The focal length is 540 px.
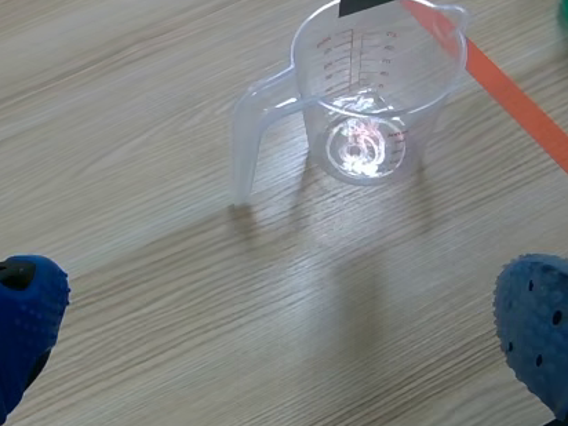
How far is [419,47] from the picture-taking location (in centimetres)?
33.8

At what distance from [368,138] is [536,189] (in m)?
0.13

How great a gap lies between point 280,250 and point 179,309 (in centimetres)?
7.2

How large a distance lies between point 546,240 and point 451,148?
0.08m

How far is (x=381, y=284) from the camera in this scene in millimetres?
326

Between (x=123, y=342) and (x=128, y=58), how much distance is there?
23.7 centimetres

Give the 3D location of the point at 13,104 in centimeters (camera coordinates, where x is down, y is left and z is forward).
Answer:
(-8.6, 21.3, 41.7)

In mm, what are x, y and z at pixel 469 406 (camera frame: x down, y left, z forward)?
(103, -98, 288)

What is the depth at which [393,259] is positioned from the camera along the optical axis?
0.33m

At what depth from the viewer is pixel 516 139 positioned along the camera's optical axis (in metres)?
0.38

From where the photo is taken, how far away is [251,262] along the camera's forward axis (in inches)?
13.28

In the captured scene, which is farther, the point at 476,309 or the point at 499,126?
the point at 499,126

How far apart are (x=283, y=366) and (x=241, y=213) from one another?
0.345ft

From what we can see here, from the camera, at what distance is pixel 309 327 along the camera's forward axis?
31.4 centimetres

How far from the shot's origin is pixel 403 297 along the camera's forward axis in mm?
322

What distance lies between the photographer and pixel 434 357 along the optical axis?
0.993 ft

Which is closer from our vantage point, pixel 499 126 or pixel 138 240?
pixel 138 240

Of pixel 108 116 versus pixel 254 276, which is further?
pixel 108 116

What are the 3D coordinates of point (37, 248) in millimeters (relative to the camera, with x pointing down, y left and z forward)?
(24, 165, 349)

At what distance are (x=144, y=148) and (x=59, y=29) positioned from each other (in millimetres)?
158

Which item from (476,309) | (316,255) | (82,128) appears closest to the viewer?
(476,309)

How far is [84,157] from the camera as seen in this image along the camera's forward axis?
386 millimetres

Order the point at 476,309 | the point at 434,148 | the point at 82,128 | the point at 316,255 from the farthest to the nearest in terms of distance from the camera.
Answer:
the point at 82,128 → the point at 434,148 → the point at 316,255 → the point at 476,309
